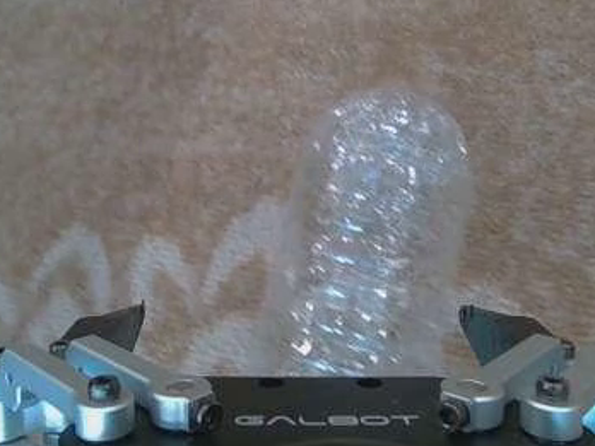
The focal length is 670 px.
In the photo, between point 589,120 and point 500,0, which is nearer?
point 589,120

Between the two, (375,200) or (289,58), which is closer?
(375,200)

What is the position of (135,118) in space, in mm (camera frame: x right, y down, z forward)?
(-84, -55, 343)

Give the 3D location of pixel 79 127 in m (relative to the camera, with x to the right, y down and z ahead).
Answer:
(-0.117, -0.052, 0.352)

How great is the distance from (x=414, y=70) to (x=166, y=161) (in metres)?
0.126

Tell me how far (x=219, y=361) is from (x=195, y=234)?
60 mm

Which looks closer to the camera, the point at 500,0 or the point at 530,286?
the point at 530,286

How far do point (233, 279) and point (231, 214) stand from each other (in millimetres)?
31

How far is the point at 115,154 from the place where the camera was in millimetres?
337

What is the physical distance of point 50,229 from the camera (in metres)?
0.329

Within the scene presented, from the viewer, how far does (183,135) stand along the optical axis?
32.9cm

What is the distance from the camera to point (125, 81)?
1.173 ft

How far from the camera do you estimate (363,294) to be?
0.871 feet

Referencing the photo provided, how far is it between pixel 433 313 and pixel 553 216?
0.059 metres

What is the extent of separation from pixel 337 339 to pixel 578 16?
0.176m

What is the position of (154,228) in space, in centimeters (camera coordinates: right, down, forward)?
(-6.7, 0.2, 31.2)

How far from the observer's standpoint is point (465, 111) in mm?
289

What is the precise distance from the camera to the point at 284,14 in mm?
345

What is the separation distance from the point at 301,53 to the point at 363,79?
3.8 cm

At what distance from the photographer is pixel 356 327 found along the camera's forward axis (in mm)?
262

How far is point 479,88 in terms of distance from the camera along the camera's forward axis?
0.292 metres
